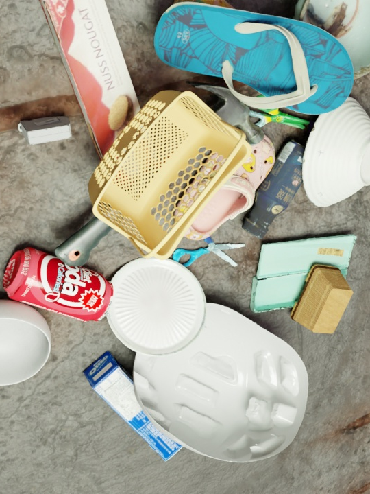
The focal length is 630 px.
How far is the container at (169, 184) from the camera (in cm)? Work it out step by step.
Edge pixels: (211, 108), (114, 229)
Physical span ≈ 18.9 cm
Span in the image = √((211 - 114)² + (229 - 108)²) = 155 px
Distance = focal length · physical span / span in the image = 630 · 18.9 / 155 = 76.8 cm
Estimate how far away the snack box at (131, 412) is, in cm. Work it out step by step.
Edge pixels: (93, 361), (170, 458)
Physical span ≈ 20.5 cm
Span in the image = √((170 - 93)² + (458 - 361)²) = 124 px
Distance = focal length · physical span / span in the image = 630 · 20.5 / 124 = 104.2 cm
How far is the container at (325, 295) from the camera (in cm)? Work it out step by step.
Edge pixels: (338, 268), (309, 329)
Physical span ≈ 11.7 cm
Span in the image = √((338 - 309)² + (329 - 268)²) = 68 px
Distance = focal length · physical span / span in the image = 630 · 11.7 / 68 = 108.4 cm
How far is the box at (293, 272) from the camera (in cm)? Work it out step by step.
Edge pixels: (251, 309), (355, 236)
Physical span ≈ 22.2 cm
Span in the image = √((355 - 251)² + (309 - 236)²) = 127 px
Distance = focal length · physical span / span in the image = 630 · 22.2 / 127 = 110.1 cm
